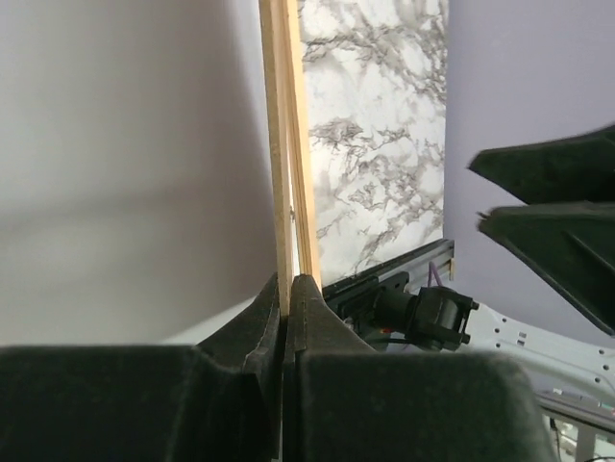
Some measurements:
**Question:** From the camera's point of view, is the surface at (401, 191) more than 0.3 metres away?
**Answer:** Yes.

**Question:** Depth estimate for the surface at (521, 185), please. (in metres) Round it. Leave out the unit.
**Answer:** 0.26

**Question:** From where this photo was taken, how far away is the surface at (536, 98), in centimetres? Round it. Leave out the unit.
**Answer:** 67

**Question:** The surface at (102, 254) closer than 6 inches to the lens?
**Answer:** No.

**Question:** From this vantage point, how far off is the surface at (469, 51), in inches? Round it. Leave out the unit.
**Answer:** 28

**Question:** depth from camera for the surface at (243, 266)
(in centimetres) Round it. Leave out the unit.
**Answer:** 40

